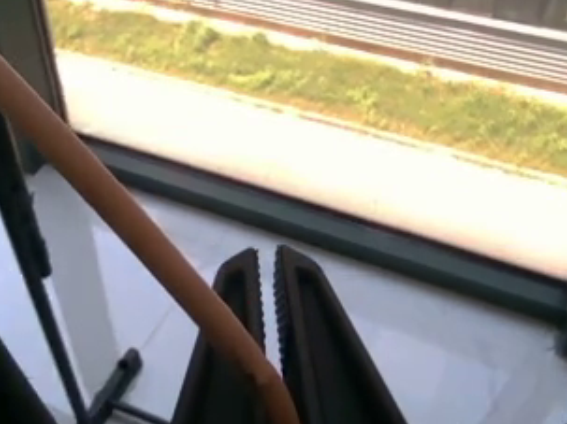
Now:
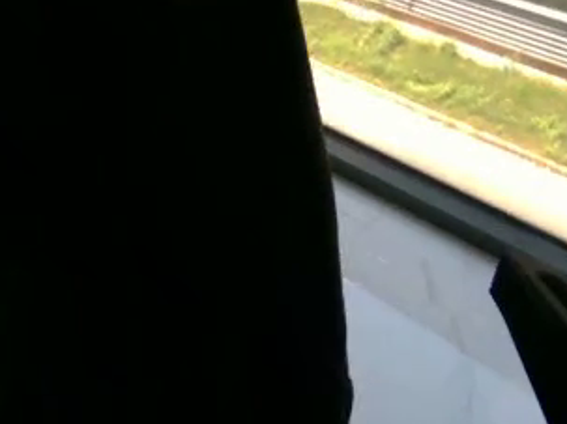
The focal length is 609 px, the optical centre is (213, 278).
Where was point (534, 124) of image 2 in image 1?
[350, 97]
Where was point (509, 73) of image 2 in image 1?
[319, 54]
